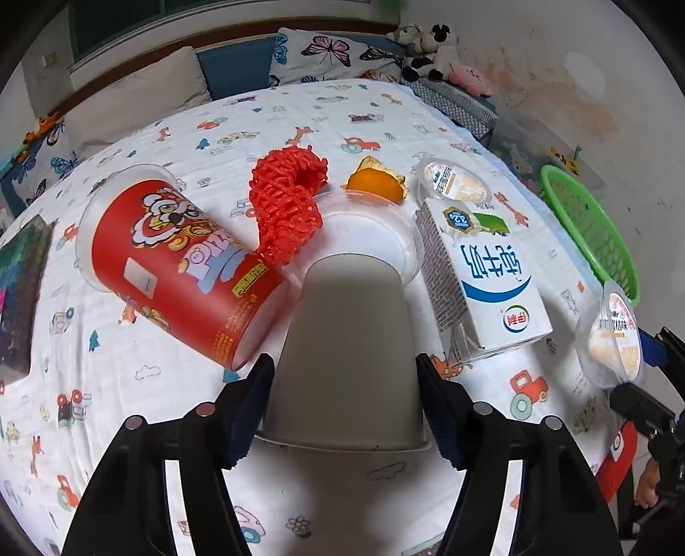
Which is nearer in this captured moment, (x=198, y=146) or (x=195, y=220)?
(x=195, y=220)

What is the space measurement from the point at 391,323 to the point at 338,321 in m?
0.023

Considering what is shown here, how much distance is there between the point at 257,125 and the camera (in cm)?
28.0

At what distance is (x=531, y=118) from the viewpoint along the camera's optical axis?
0.696 meters

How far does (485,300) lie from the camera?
131mm

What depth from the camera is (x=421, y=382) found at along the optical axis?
0.328 feet

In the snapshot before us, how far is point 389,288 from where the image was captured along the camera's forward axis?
0.390 feet

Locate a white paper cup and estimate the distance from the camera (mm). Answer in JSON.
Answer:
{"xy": [346, 355], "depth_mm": 95}

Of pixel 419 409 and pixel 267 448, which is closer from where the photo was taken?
pixel 419 409

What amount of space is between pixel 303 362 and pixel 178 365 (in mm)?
100

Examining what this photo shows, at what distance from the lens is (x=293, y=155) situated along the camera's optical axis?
16.0 centimetres

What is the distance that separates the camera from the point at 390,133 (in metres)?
0.287

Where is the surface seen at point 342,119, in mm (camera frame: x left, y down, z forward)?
(-1, -228, 298)

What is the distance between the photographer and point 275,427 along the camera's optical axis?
8.2cm

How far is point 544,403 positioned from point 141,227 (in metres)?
0.276

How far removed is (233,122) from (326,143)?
15.1 cm

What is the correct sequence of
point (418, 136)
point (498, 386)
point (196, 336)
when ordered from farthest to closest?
1. point (418, 136)
2. point (498, 386)
3. point (196, 336)

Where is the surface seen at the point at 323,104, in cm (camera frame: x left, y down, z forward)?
(2.8, -27.7, 32.1)
